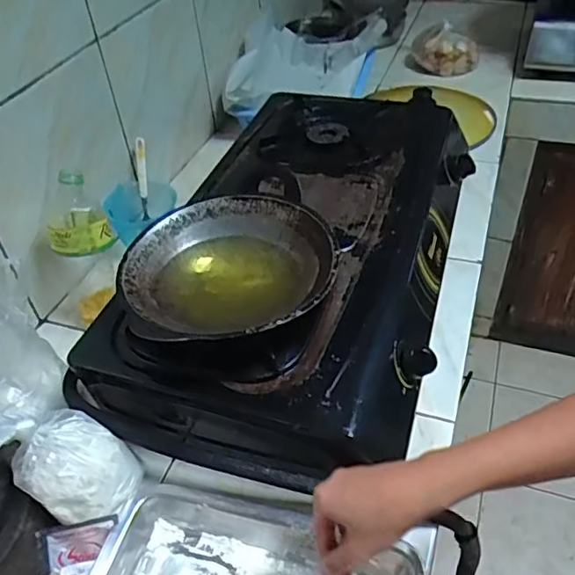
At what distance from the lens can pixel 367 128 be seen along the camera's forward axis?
3.158ft

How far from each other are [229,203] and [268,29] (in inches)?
30.75

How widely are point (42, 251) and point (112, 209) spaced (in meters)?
0.137

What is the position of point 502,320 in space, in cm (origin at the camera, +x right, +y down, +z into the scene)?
(63.1, 9.7, 166.0)

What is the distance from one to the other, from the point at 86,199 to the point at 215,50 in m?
0.535

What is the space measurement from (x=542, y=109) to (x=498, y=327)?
2.215 feet

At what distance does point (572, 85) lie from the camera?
4.089 ft

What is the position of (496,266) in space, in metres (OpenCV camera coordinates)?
(0.577, -0.057, 1.563)

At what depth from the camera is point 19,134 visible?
71.1 centimetres

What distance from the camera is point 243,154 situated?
90.6cm

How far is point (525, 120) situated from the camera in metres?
1.255

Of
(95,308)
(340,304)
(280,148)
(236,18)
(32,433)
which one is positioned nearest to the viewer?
(32,433)

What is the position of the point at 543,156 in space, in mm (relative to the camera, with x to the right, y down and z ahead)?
(598, -307, 1321)

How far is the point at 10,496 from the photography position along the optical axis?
0.548 meters

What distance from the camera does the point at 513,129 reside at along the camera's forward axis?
1267mm

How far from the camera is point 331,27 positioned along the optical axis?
139.8 centimetres

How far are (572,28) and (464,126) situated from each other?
0.383m

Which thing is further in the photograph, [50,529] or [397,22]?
[397,22]

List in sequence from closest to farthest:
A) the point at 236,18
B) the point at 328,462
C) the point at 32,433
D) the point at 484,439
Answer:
the point at 484,439 < the point at 32,433 < the point at 328,462 < the point at 236,18

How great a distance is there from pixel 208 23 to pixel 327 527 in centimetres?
95.6

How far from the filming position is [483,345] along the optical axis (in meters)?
1.706

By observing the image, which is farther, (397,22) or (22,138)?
(397,22)

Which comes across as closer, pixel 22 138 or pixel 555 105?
pixel 22 138
